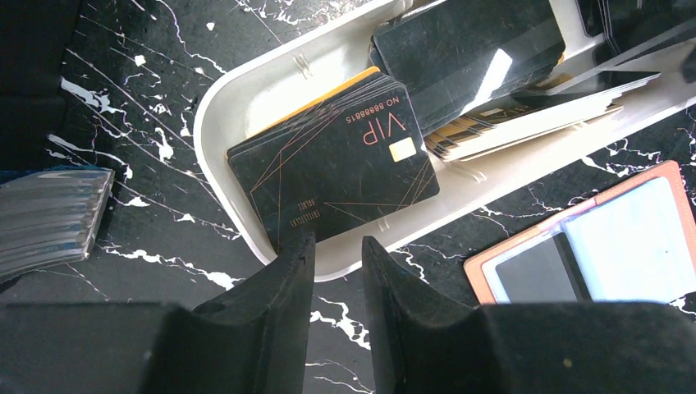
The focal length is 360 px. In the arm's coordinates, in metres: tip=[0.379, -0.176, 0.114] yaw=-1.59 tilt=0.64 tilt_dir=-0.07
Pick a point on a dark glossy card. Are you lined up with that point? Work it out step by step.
Dark glossy card: pixel (341, 170)
Going straight down, the gripper lands at: (334, 226)
Gap right in the image ≈ 0.003 m
Gap up in the image ≈ 0.027 m
Image right, in the arm's axes = (cos(yaw), sin(yaw)) = (cos(-1.59), sin(-1.59)) = (-0.019, -1.000)
Image up, in the arm's axes = (-sin(yaw), cos(yaw)) = (1.000, -0.019)
Move = gap right · image right + gap up · image up = 0.003 · (-0.019, -1.000) + 0.027 · (1.000, -0.019) = (0.027, -0.004) m
New position = tip + move = (0.379, -0.176) + (0.027, -0.004) = (0.406, -0.180) m
Length of the move = √(0.027² + (-0.004)²) = 0.027 m
Lined up (within 0.02 m)? 0.027 ≥ 0.02, so no
